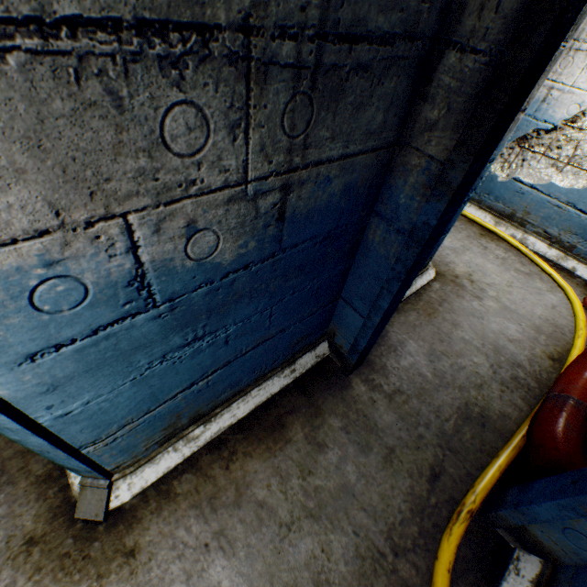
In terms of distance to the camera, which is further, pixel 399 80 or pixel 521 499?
pixel 521 499

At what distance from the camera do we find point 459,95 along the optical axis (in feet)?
3.29

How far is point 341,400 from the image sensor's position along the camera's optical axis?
2.12 metres

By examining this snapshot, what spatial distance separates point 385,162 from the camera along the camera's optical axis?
1.26 meters

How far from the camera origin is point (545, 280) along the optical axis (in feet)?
11.3

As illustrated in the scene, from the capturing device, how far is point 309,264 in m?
1.40

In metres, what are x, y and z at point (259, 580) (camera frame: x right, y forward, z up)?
(-0.17, 1.45, -1.41)

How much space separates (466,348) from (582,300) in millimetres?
1760

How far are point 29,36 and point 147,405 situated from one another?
1225mm

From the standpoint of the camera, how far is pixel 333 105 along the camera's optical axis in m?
0.87

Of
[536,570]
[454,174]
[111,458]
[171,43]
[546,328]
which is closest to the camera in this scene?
[171,43]

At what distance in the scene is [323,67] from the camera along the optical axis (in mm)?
770

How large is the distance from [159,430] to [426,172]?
1725 mm

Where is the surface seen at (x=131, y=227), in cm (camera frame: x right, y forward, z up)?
(-39, 71, 16)

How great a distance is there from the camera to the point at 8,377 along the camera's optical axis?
76 cm

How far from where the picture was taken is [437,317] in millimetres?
2793

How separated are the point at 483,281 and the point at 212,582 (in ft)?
11.4

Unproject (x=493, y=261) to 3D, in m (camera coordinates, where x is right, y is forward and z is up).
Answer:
(2.42, 3.54, 0.38)

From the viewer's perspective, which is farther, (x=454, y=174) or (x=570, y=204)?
(x=570, y=204)

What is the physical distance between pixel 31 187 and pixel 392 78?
1040 mm

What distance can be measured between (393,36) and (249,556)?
225 cm

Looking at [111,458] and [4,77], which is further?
[111,458]

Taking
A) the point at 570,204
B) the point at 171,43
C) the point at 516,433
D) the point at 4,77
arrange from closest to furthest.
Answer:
1. the point at 4,77
2. the point at 171,43
3. the point at 516,433
4. the point at 570,204
